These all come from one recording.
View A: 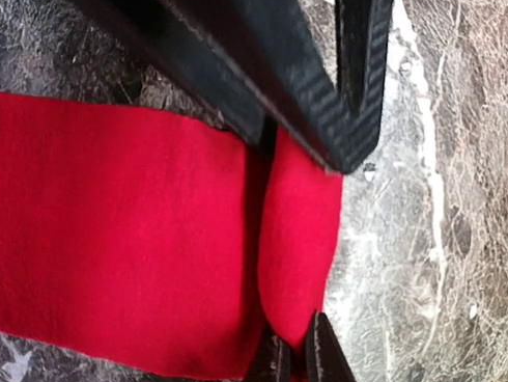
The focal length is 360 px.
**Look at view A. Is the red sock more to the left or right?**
left

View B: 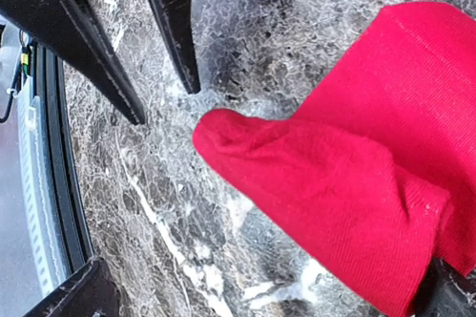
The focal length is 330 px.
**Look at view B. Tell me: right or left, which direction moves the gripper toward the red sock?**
right

